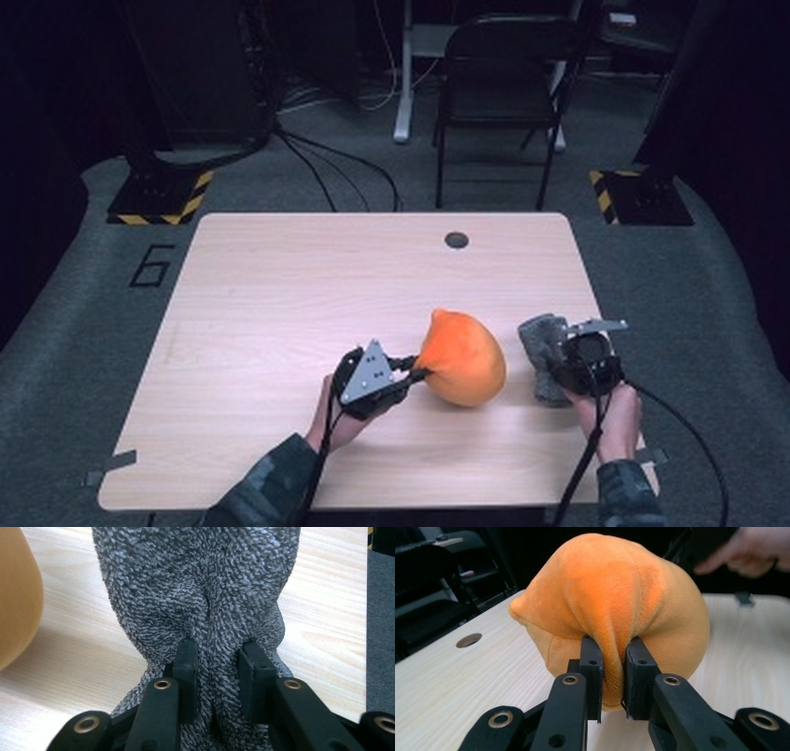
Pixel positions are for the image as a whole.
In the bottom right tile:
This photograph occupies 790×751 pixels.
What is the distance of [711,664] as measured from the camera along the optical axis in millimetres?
244

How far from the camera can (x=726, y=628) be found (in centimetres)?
29.4

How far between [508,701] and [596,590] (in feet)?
0.729

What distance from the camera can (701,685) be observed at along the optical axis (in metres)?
0.223

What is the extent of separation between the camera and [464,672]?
0.319 m

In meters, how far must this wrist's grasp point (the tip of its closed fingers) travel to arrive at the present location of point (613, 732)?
0.118

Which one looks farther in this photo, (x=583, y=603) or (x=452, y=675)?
(x=452, y=675)

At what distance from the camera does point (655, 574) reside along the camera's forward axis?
0.299 feet

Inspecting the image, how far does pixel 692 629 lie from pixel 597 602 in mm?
56

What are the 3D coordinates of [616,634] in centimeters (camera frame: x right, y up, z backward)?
(1.0, 0.2, -8.8)

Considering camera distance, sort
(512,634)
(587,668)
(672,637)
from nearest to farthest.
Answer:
(587,668) → (672,637) → (512,634)

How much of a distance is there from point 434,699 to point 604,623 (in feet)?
1.014

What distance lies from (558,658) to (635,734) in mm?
127

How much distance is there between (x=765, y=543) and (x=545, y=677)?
292 mm

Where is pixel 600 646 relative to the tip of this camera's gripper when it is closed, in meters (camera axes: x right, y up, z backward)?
(-0.006, 0.004, 0.024)

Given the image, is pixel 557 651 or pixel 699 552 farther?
pixel 699 552

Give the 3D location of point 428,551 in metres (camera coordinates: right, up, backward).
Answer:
(-0.821, 0.435, -1.001)

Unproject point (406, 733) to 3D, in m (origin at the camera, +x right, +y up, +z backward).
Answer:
(-0.220, -0.112, -0.239)

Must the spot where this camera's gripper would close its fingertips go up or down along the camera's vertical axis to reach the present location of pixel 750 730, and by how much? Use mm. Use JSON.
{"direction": "down", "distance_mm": 17}

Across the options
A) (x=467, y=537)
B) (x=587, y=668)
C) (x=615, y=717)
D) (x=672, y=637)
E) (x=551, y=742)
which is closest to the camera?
(x=551, y=742)

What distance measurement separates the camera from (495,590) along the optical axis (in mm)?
2118

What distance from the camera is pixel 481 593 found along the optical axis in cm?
203.9

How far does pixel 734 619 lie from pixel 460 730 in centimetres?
40.1

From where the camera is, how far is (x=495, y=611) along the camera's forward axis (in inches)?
19.94

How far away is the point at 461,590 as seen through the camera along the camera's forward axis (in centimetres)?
134.5

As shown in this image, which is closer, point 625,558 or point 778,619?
point 625,558

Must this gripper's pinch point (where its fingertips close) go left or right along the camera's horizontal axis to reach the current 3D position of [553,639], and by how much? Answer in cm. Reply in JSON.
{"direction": "left", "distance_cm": 3.1}
